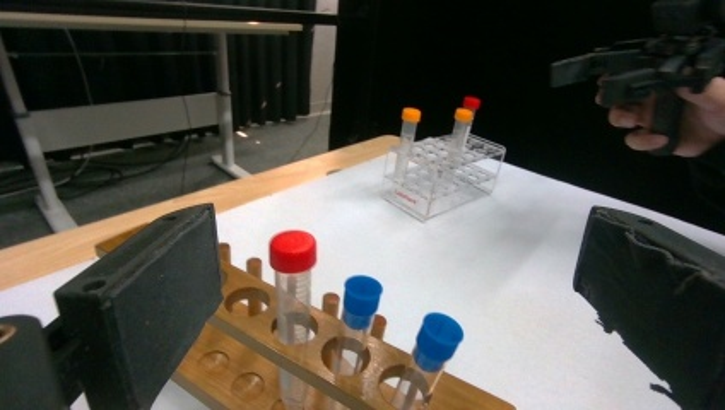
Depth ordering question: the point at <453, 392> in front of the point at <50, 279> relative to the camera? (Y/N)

Y.

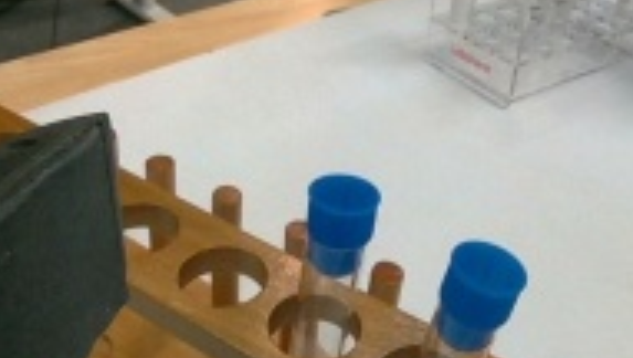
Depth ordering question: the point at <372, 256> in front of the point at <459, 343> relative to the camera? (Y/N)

N.

